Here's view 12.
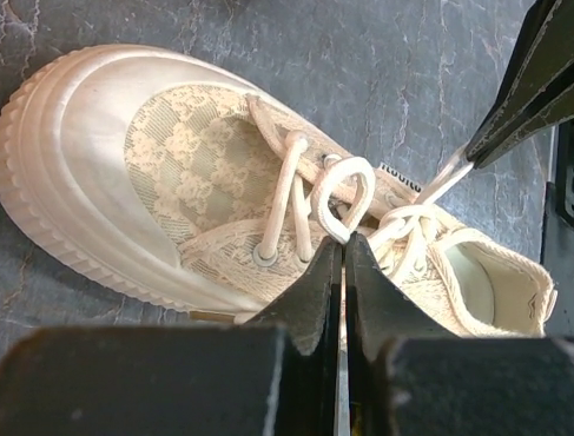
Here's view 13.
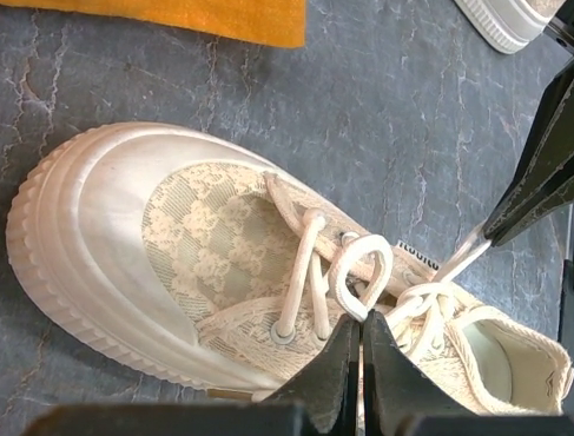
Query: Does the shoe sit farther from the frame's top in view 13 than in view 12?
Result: yes
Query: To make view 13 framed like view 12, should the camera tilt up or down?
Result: down
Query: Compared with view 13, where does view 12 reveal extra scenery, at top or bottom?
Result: bottom
